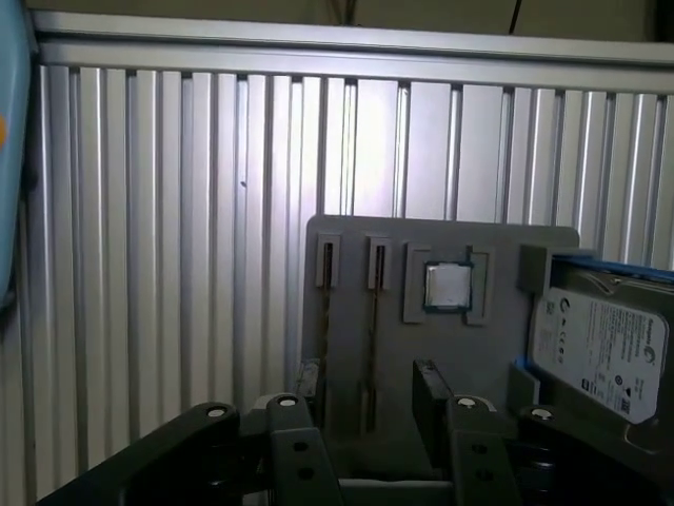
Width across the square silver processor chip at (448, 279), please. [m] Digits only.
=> 0.032
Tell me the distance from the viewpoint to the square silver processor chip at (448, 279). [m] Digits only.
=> 0.299
